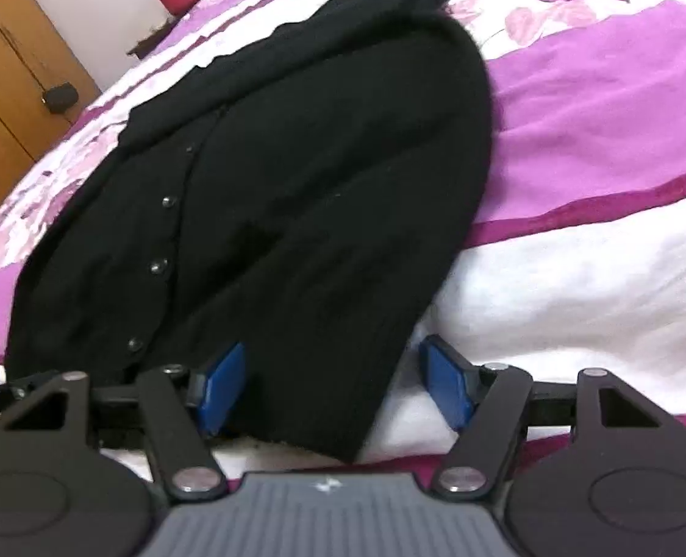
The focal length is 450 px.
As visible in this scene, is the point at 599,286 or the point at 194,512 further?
the point at 599,286

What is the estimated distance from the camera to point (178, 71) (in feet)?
2.043

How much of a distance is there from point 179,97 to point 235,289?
0.360 m

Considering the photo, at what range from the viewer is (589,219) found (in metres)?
0.150

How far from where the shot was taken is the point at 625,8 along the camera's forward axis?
20.6cm

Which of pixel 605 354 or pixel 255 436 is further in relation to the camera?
pixel 255 436

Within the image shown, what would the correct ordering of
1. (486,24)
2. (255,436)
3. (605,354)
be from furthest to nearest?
(486,24), (255,436), (605,354)

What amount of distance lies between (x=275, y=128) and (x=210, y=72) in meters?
0.275

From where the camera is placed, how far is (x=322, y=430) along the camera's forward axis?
5.89 inches

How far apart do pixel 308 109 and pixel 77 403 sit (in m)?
0.248

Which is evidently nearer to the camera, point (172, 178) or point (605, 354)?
point (605, 354)

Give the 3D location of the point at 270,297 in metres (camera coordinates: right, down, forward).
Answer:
(-0.032, 0.008, 0.202)

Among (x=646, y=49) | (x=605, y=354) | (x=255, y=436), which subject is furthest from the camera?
(x=646, y=49)

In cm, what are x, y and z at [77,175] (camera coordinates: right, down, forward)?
(-34.7, -12.9, 51.0)

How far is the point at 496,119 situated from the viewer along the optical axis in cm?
20.3

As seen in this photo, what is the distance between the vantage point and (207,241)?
0.859 ft

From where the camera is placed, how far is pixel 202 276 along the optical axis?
24.9 cm

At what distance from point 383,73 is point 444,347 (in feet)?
0.692

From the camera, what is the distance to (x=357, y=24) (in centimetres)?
32.3

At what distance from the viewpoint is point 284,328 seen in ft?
0.609

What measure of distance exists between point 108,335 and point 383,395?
0.656ft

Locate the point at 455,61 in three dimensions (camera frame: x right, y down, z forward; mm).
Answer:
(67, -126, 239)

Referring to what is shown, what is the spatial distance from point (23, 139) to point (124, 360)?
252.4 centimetres
